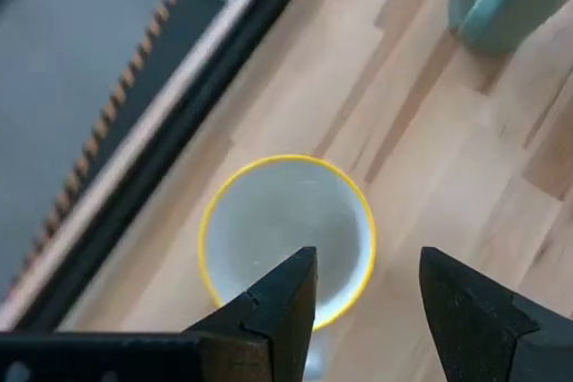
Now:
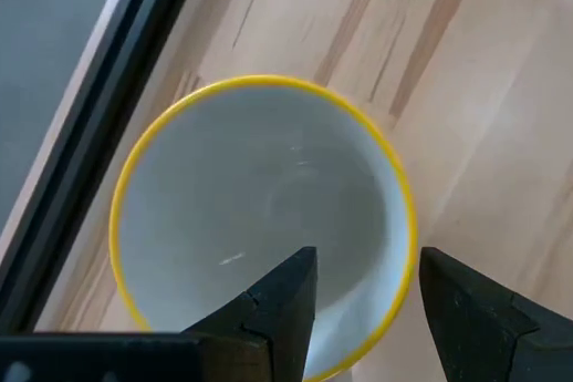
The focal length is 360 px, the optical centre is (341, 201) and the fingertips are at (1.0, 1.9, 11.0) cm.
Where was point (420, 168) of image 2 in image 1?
[384, 218]
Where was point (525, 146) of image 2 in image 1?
[454, 212]
